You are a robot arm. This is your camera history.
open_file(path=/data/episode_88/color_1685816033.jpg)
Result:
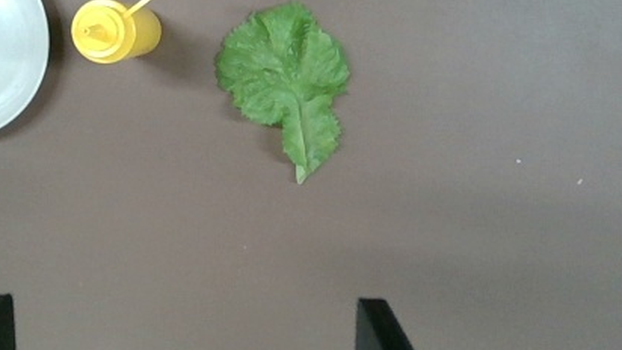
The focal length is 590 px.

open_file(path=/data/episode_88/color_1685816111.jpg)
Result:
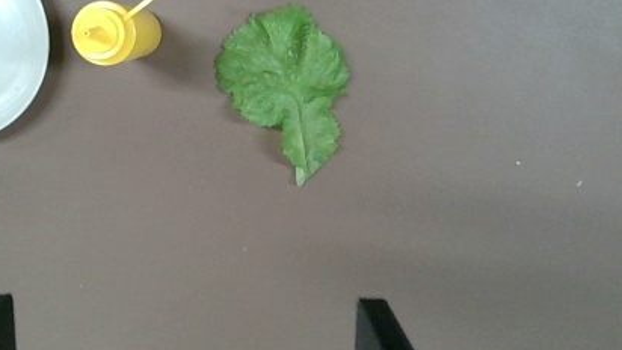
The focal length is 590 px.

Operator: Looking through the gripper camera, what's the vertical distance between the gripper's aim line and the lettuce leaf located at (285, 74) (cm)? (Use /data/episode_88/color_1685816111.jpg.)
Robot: up: 3.7
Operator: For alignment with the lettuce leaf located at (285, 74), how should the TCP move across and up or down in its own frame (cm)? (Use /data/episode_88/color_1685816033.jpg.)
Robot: right: 6.8 and up: 3.8
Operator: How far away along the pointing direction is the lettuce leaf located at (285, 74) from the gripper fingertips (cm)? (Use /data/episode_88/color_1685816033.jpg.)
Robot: 38.9
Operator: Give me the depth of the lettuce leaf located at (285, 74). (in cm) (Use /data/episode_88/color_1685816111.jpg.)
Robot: 54.7
